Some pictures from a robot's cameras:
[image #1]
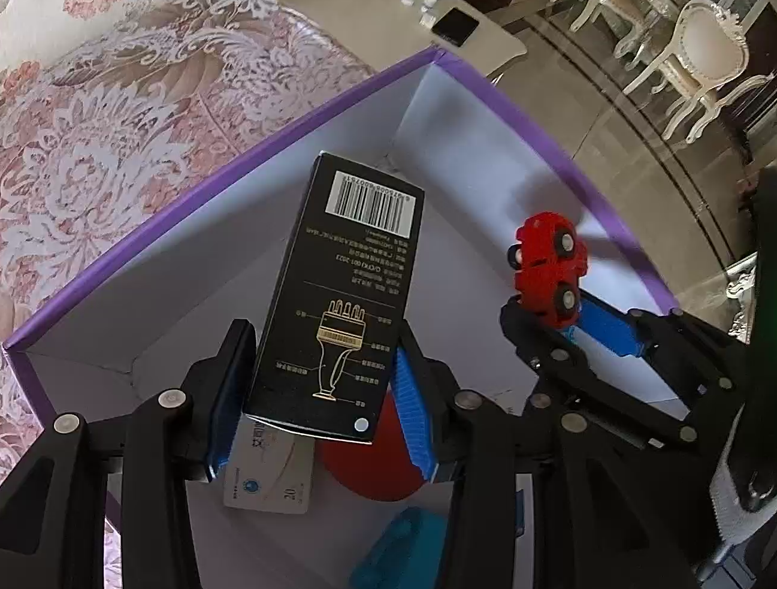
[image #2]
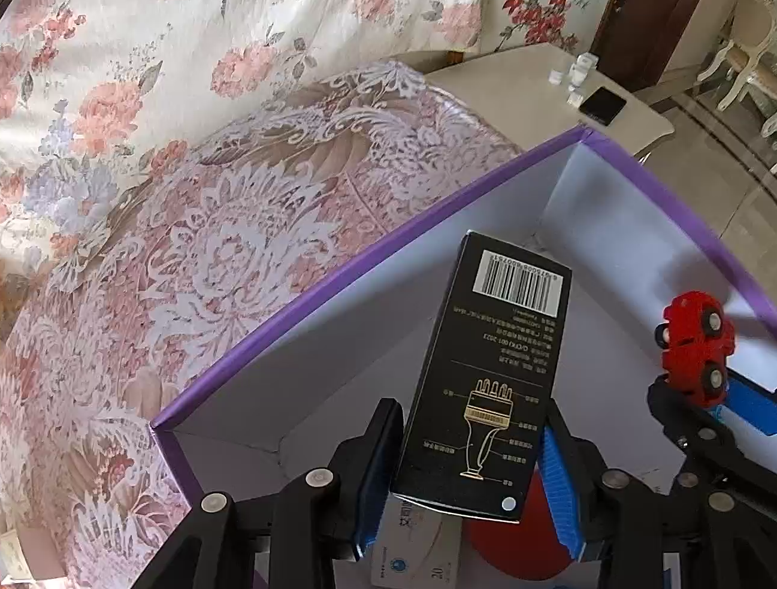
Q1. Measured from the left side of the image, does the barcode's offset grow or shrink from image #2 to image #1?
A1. shrink

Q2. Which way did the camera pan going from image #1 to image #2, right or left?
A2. left

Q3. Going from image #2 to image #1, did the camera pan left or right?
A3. right

